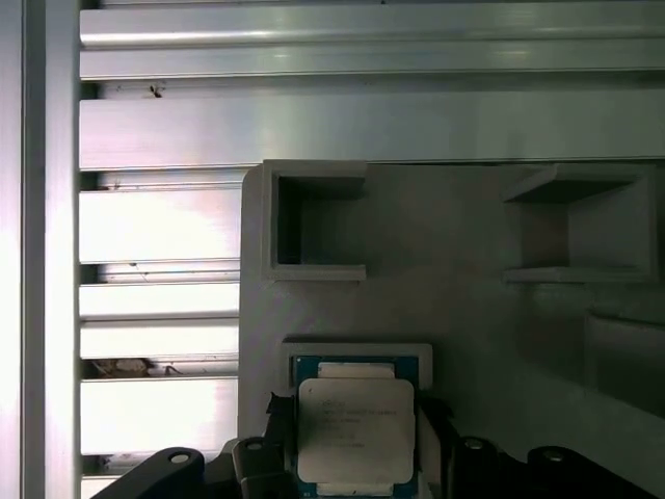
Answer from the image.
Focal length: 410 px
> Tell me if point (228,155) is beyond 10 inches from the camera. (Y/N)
N
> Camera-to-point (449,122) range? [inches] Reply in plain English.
It's 6.9 inches away.
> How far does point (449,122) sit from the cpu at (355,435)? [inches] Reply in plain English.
roughly 5.2 inches
